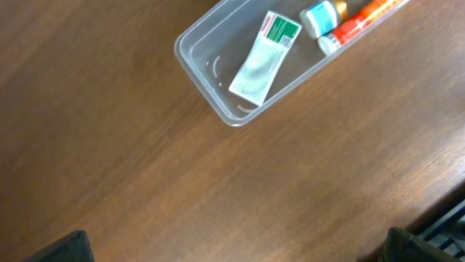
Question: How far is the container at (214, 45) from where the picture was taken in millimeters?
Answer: Its depth is about 424 millimetres.

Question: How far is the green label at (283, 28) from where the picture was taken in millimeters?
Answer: Its depth is about 406 millimetres.

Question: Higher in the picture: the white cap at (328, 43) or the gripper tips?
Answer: In the picture, the white cap at (328, 43) appears higher than the gripper tips.

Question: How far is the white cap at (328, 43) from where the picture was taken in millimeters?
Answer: Its depth is about 395 millimetres.

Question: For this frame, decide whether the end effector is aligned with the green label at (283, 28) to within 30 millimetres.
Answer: No.

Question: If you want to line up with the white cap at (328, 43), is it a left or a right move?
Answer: Right for the white cap at (328, 43).

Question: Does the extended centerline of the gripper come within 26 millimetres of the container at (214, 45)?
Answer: No.

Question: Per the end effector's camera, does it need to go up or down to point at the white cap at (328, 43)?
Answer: Shift up, then it points at the white cap at (328, 43).

